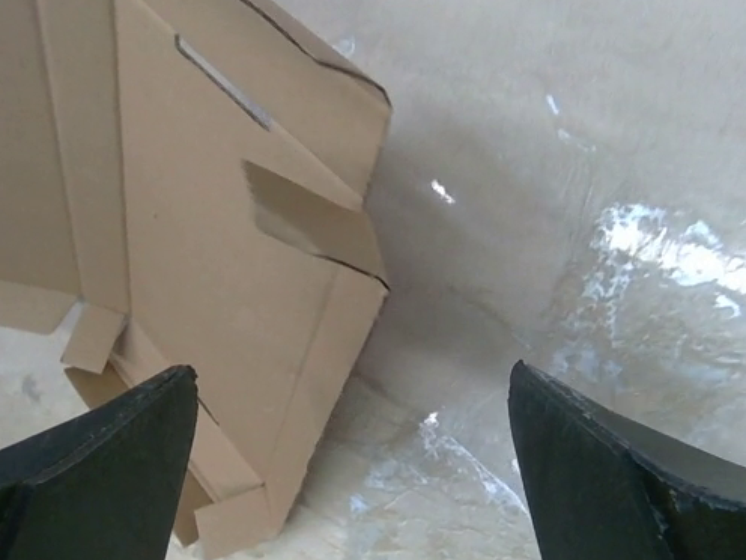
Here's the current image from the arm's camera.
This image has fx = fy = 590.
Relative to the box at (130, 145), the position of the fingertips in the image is lower.
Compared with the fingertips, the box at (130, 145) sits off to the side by 9 cm left.
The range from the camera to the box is 25 cm.
